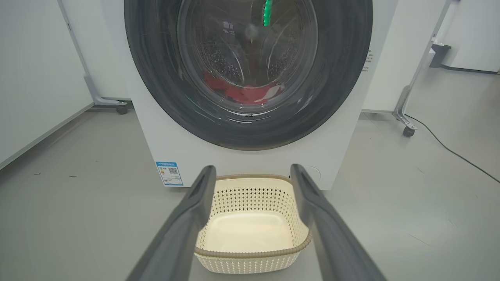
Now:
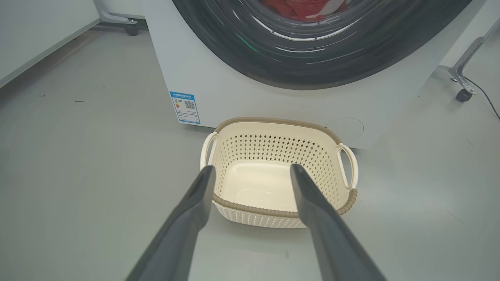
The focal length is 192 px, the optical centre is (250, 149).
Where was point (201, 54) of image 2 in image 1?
[180, 131]
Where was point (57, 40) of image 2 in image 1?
[54, 124]
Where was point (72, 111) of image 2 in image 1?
[65, 186]
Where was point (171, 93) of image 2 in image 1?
[156, 162]
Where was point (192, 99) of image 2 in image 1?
[175, 165]
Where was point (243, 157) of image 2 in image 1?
[223, 210]
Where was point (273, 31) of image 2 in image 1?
[233, 112]
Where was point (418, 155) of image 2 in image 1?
[377, 188]
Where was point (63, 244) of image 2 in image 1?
out of view
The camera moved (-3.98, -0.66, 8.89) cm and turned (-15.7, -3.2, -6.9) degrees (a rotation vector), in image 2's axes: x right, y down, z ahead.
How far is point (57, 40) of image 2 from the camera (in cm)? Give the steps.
In image 1: (54, 124)
Lens distortion: too large to triangulate
Estimated depth ≈ 72.0 cm
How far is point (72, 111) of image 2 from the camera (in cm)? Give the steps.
In image 1: (65, 186)
Lens distortion: too large to triangulate
Estimated depth ≈ 60.9 cm
